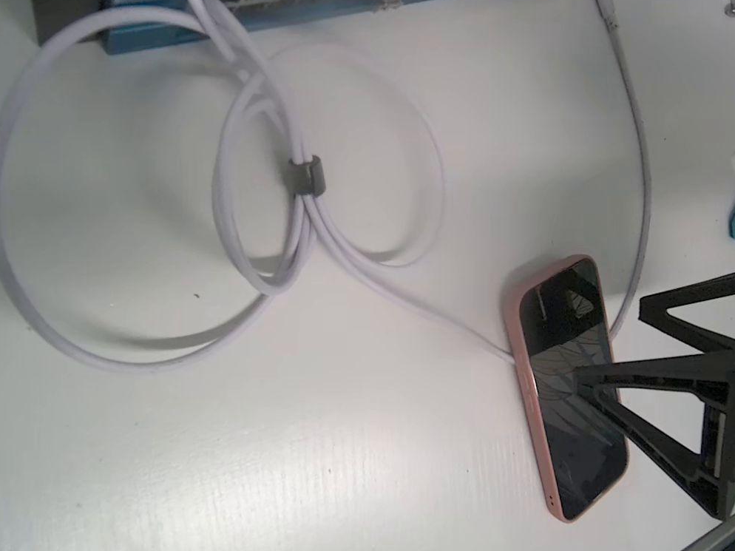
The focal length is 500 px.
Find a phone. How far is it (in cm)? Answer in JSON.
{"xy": [555, 316], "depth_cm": 29.9}
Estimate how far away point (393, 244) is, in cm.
25.1
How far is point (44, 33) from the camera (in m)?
0.171
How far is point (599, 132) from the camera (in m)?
0.328
